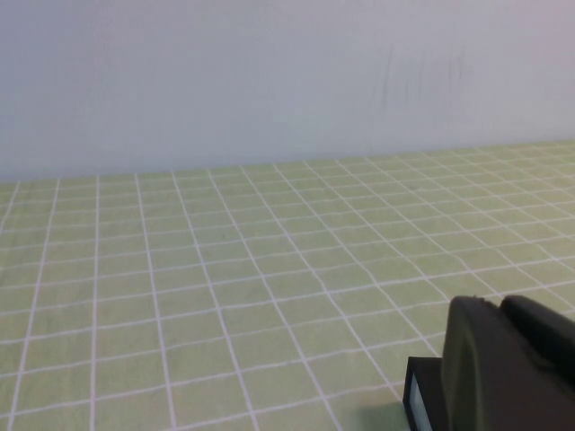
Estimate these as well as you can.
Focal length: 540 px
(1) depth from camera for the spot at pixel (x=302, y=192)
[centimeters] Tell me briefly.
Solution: Approximately 70.0 cm.
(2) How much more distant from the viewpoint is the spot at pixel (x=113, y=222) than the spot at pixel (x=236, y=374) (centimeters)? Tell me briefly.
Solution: Just about 22.4 cm.
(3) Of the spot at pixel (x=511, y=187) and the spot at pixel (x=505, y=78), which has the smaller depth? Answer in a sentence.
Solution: The spot at pixel (x=511, y=187) is nearer the lens.
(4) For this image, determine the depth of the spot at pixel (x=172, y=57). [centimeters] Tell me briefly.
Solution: Maybe 69.2 cm.
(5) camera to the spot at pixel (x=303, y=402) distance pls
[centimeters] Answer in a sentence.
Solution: The spot at pixel (x=303, y=402) sits about 36.4 cm away.
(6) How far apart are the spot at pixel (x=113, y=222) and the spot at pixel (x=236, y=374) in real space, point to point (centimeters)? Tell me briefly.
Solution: Best guess: 29.5 cm.
